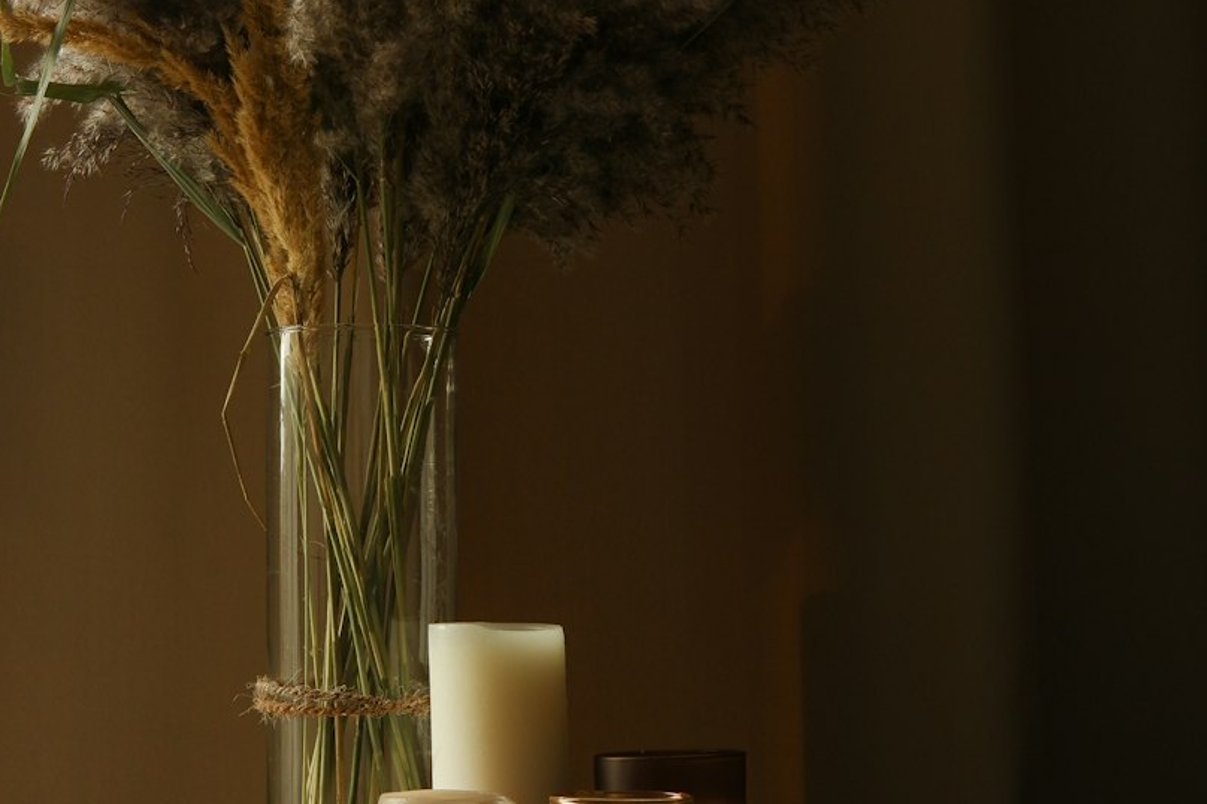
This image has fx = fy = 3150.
The span of the twine wrapped around vase located at (333,701) along its longest direction is 0.3 ft.
The twine wrapped around vase located at (333,701) is at a depth of 5.4 ft.
In camera coordinates, the clear glass cylinder vase located at (351,595) has a depth of 5.4 ft.
The 3D distance between the twine wrapped around vase located at (333,701) and the white pillar candle located at (501,713) comes to 0.3 ft.
